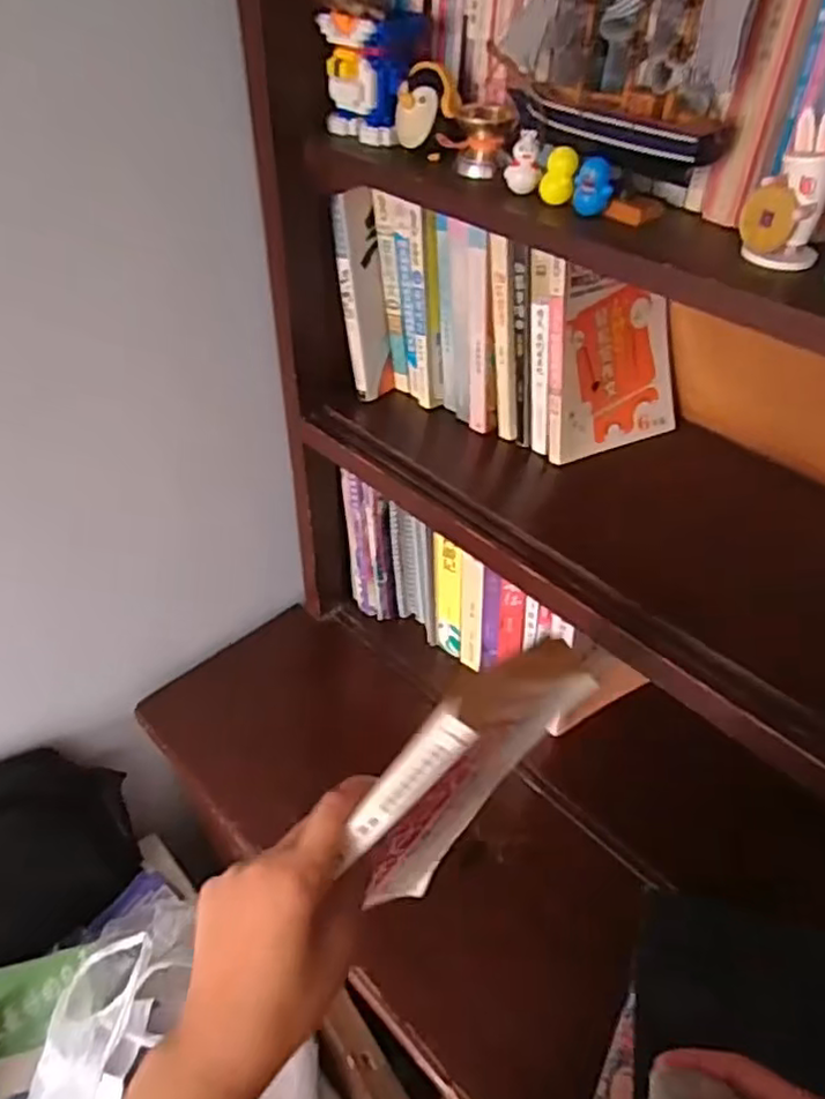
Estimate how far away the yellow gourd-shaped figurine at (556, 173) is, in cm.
48.7
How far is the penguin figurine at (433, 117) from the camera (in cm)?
54.6
